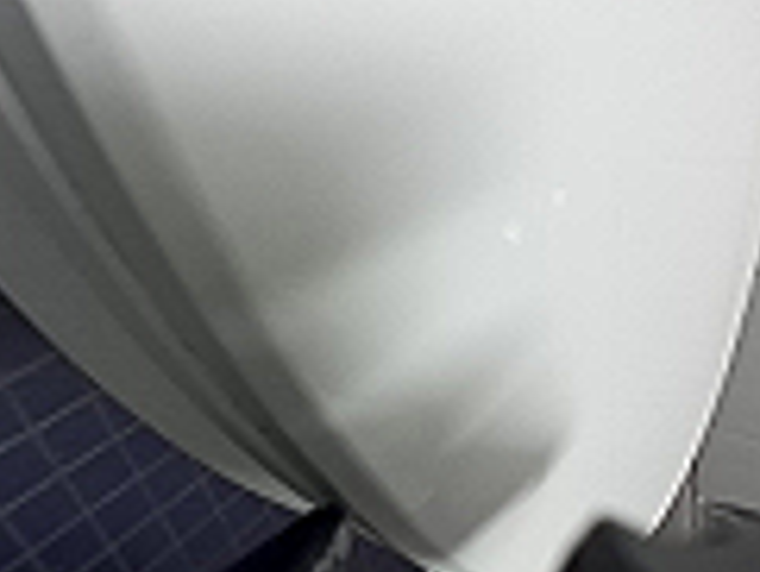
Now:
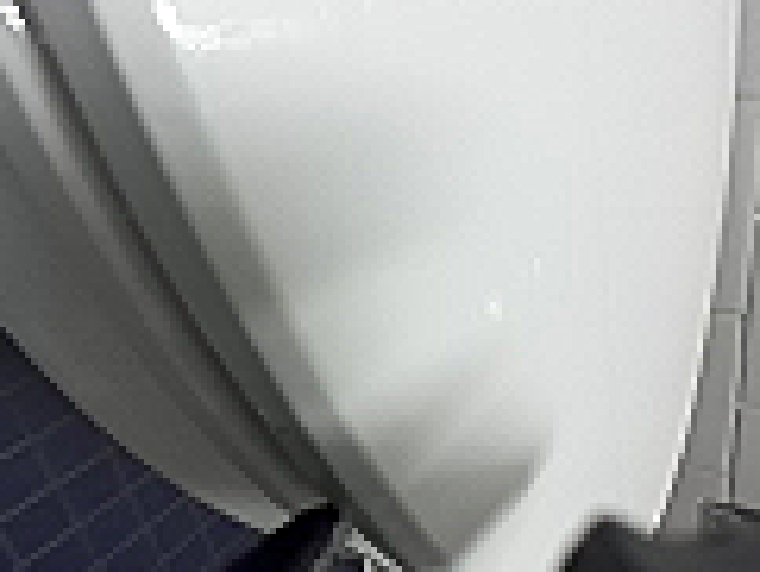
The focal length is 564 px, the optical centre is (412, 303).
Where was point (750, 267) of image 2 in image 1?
out of view
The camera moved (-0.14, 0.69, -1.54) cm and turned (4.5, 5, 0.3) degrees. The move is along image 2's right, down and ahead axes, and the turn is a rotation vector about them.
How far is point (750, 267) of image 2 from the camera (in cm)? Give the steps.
Same point in image 1: out of view, so can't triangulate
Depth ≈ 38.8 cm
